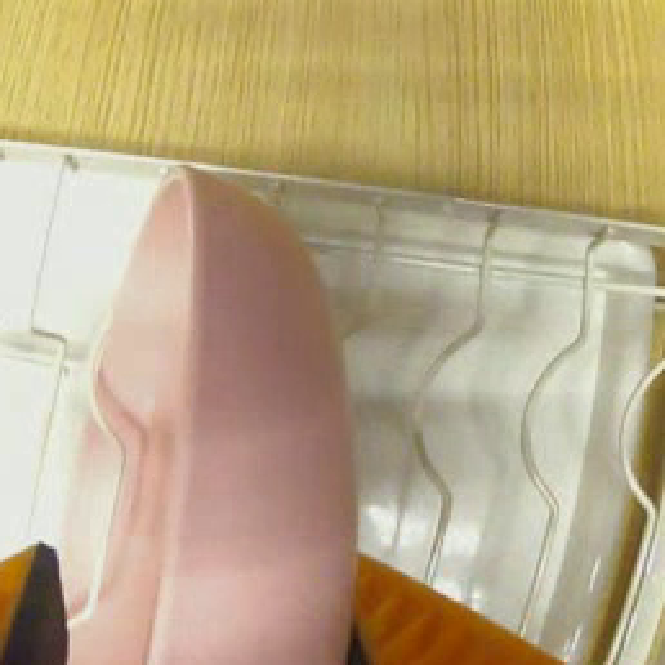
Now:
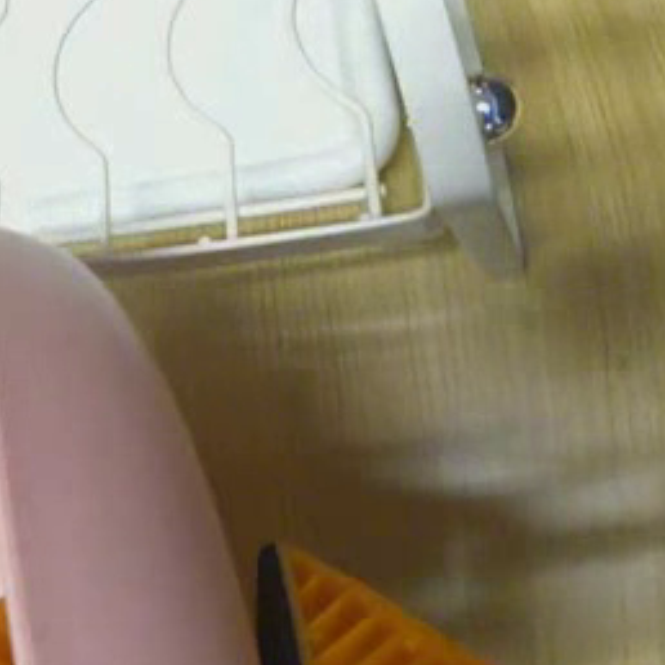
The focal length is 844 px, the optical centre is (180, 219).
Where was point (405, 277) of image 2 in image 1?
out of view
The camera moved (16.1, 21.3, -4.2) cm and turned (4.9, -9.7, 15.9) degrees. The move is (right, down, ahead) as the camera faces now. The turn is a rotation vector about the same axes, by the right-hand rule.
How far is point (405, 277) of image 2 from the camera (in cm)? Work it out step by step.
In image 1: out of view, so can't triangulate
Depth ≈ 22.2 cm
